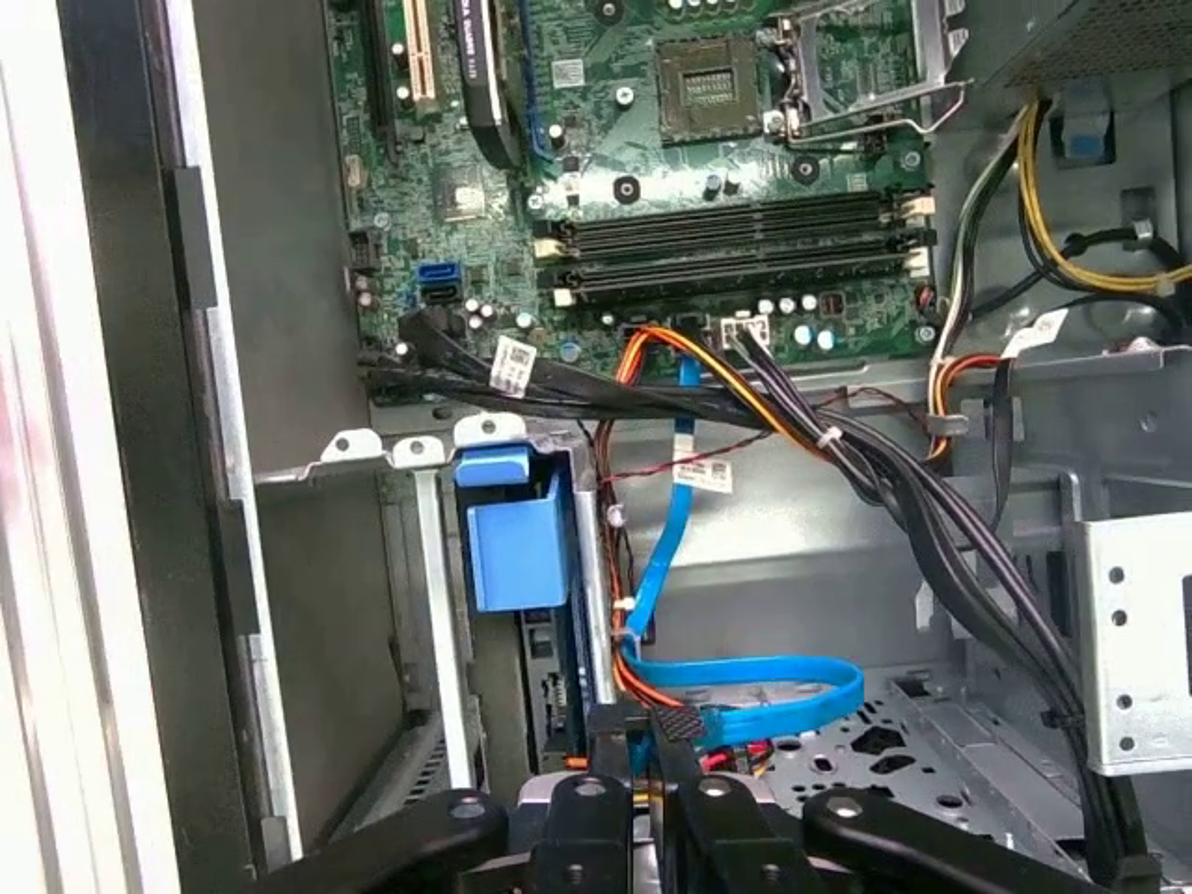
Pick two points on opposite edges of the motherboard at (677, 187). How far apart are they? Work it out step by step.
Physical size ≈ 24.5 cm
Endpoints: (345, 187), (928, 187)
Apparent size = 928 − 345 = 583 px
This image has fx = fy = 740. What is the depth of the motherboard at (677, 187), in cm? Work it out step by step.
Distance = focal length × physical size / apparent size = 740 × 24.5 / 583 = 31.1 cm
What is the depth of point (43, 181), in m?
0.343
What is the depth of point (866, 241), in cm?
30.3
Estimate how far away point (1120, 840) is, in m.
0.190
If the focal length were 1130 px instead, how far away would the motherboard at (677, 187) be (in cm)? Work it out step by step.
Distance = focal length × physical size / apparent size = 1130 × 24.5 / 583 = 47.5 cm
